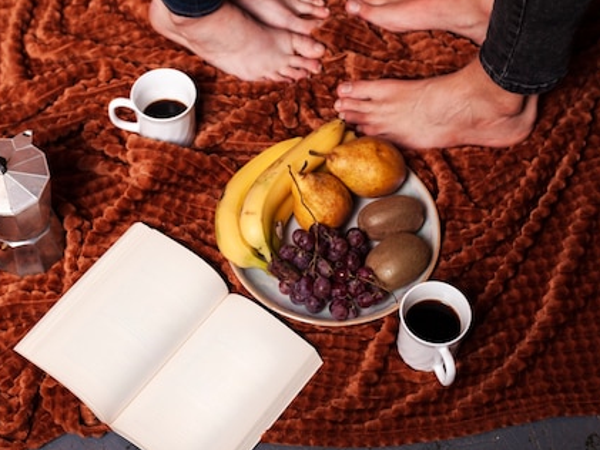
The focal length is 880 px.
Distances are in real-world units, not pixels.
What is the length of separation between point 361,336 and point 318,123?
35 centimetres

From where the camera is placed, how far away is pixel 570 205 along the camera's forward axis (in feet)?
4.29

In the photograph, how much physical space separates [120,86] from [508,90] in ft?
1.94

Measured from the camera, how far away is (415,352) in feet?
3.71

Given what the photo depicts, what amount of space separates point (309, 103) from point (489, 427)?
0.56 m

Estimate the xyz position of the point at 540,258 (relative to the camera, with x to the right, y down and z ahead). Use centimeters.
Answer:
(35, 5, 127)

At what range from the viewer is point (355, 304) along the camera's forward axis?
1.15m

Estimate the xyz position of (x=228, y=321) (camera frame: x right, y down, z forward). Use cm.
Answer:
(-10, 13, 117)

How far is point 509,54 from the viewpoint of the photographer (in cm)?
114

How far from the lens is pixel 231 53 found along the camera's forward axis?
54.4 inches

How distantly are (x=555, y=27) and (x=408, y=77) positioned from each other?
0.36 meters

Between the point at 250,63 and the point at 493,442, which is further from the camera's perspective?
the point at 250,63

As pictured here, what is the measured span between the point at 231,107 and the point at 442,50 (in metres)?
0.35

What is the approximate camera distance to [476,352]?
1190 millimetres

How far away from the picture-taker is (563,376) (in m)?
1.19

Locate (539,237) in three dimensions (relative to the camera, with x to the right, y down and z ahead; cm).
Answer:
(35, 2, 129)

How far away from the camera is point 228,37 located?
136 cm

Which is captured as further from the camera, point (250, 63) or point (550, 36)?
point (250, 63)

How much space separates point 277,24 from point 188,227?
0.40 meters

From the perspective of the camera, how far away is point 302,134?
1363 millimetres
